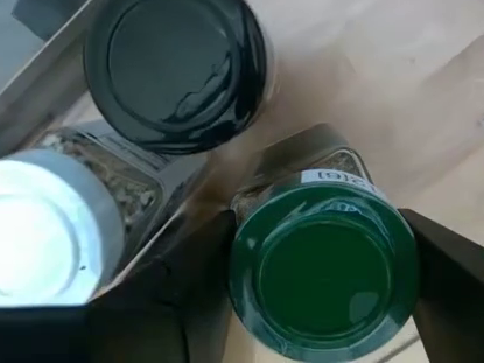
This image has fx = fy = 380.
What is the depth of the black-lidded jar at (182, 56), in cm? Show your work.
Actual size ≈ 4.4 cm
Endpoints: (94, 101), (256, 20)
Apparent size = √((256 − 94)² + (101 − 20)²) = 181 px
Distance = focal length × actual size ÷ apparent size = 380 × 4.4 ÷ 181 = 9.2 cm
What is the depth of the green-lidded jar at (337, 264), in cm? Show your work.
Actual size ≈ 4.2 cm
Endpoints: (231, 264), (418, 264)
Apparent size = 418 − 231 = 187 px
Distance = focal length × actual size ÷ apparent size = 380 × 4.2 ÷ 187 = 8.5 cm
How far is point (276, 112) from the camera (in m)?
0.196
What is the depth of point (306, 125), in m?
0.197
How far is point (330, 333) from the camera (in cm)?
8.2
